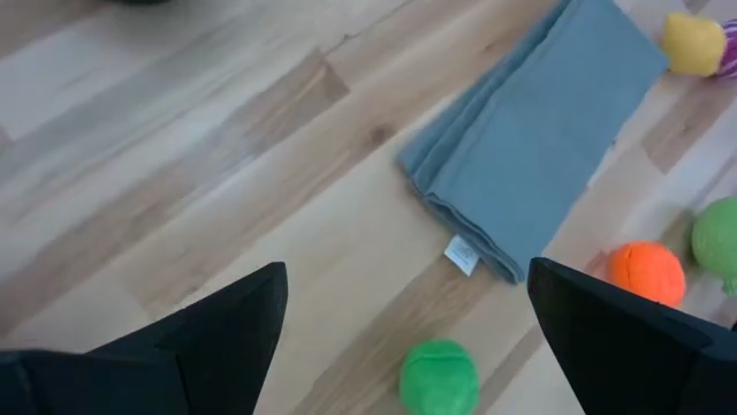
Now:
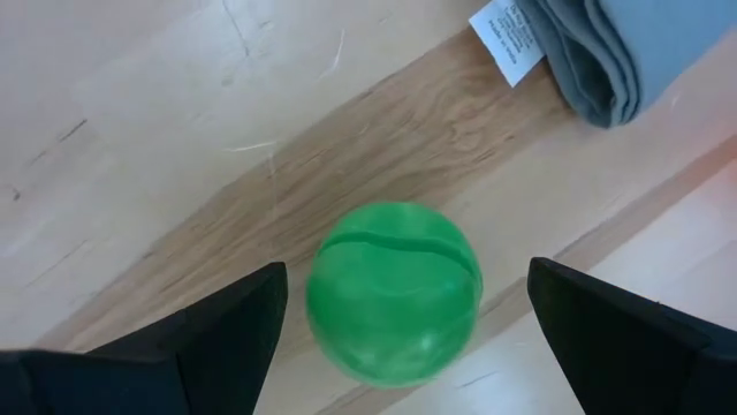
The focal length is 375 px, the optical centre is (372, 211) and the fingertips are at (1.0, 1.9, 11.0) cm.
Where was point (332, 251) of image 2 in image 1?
[414, 366]
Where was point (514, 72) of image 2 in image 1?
[468, 267]
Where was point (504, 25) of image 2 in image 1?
[459, 249]
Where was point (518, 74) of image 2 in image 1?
[470, 268]
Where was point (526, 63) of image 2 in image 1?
[472, 262]
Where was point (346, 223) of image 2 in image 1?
[413, 352]
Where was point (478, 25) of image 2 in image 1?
[447, 253]
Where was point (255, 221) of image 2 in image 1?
[366, 356]
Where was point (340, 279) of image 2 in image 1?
[418, 377]
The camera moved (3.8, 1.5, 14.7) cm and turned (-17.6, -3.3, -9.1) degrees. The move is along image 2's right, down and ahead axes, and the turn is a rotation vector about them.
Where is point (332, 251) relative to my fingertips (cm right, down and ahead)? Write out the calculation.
Match in image 1: (414, 366)
Lens distortion: small
With the camera's turn undone = (414, 366) rotated by (17.6, 3.3, 9.1) degrees = (417, 250)
Shift in x = 417 − 332 = 85 px
Pixels from centre = 417 − 372 = 45 px
Depth = (focal length × move right − pixels from centre × move ahead) / shift = (375 × 3.8 − 45 × 14.7) / 85 = (1425 − 661.5) / 85 = 763.5 / 85 = 9.0 cm
Right of the camera = (x − centre x) × depth / focal length = (332 − 372) × 9.0 / 375 = -1.0 cm
Down from the camera = (y − centre y) × depth / focal length = (251 − 211) × 9.0 / 375 = 1.0 cm
From the fingertips = (right, down, depth) − fingertips = (-1.0, 1.0, 9.0) − (1.0, 1.9, 11.0) = (-2.0, -0.9, -2.0) cm
Between the fingers? maybe
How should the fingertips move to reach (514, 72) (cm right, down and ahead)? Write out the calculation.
Match in image 1: (468, 267)
Lens distortion: small
With the camera's turn undone = (468, 267) rotated by (17.6, 3.3, 9.1) degrees = (490, 168)
Shift in y = 168 − 72 = 96 px
Pixels from centre = 168 − 211 = -43 px
Depth = (focal length × move down − pixels from centre × move ahead) / shift = (375 × 1.5 − (-43) × 14.7) / 96 = (562.5 − (-632.1)) / 96 = 1194.6 / 96 = 12.4 cm
Right of the camera = (x − centre x) × depth / focal length = (514 − 372) × 12.4 / 375 = 4.7 cm
Down from the camera = (y − centre y) × depth / focal length = (72 − 211) × 12.4 / 375 = -4.6 cm
From the fingertips = (right, down, depth) − fingertips = (4.7, -4.6, 12.4) − (1.0, 1.9, 11.0) = (3.7, -6.5, 1.4) cm
Between the fingers? no
